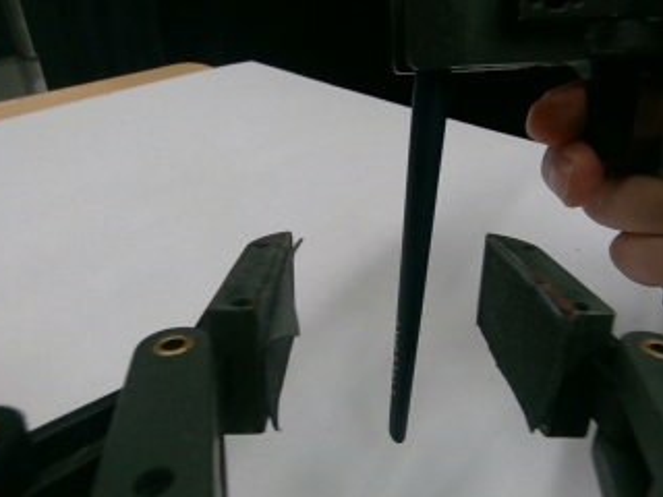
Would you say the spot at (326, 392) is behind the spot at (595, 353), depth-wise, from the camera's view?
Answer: Yes.
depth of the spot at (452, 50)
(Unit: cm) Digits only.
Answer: 8.9
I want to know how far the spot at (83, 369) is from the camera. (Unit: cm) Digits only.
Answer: 17.7
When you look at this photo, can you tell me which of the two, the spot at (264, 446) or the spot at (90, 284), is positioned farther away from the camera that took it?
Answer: spot at (90, 284)
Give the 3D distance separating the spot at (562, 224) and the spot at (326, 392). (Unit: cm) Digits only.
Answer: 21.5
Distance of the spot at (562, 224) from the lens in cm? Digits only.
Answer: 30.1
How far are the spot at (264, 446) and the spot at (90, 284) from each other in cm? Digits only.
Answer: 12.0
